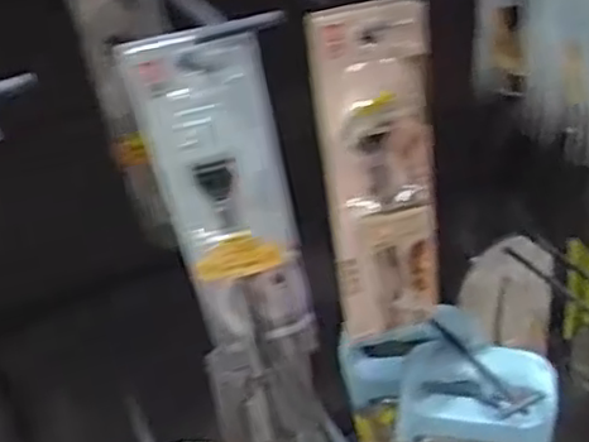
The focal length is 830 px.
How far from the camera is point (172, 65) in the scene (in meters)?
0.440

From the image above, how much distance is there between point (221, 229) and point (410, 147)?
0.123 metres

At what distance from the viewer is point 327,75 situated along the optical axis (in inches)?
18.17

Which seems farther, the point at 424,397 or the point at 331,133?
the point at 424,397

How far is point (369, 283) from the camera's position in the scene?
0.548 metres

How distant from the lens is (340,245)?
53.0 cm

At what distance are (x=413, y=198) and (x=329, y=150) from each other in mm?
68

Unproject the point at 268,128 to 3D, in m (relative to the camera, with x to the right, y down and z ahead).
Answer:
(-0.014, -0.053, 0.470)

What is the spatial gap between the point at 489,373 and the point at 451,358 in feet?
0.103

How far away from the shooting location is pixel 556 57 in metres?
0.540

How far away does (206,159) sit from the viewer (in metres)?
0.475

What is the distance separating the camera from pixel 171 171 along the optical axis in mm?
477

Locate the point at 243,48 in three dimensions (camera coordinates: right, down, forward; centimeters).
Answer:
(-2.7, -9.2, 44.0)

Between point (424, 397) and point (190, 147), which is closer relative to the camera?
point (190, 147)

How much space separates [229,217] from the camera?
0.497 metres

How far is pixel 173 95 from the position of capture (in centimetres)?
45.0

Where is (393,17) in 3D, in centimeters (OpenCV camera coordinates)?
(5.4, -11.1, 44.1)

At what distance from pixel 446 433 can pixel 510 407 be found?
2.98 inches

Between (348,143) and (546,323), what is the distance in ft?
1.516
